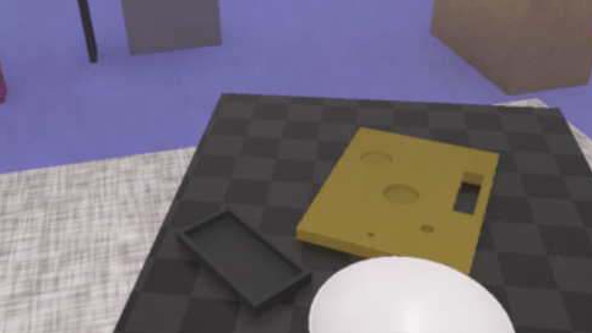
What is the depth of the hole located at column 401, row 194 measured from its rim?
0.6cm

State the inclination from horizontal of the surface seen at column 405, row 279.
66°

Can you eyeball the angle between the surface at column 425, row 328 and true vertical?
52°

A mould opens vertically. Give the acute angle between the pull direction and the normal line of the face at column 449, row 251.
0°

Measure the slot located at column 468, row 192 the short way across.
1.9cm

